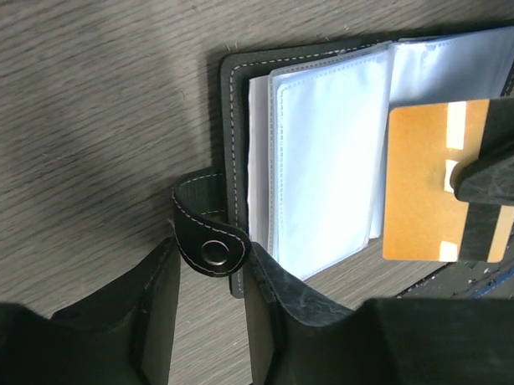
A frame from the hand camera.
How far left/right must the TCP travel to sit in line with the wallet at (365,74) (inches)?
Right: 2.3 inches.
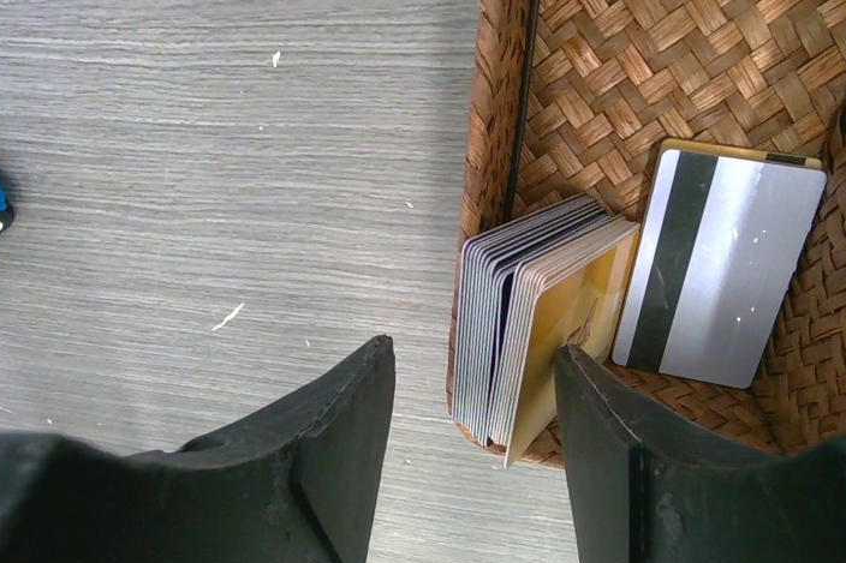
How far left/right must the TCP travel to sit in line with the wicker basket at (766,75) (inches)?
Right: 3.8 inches.
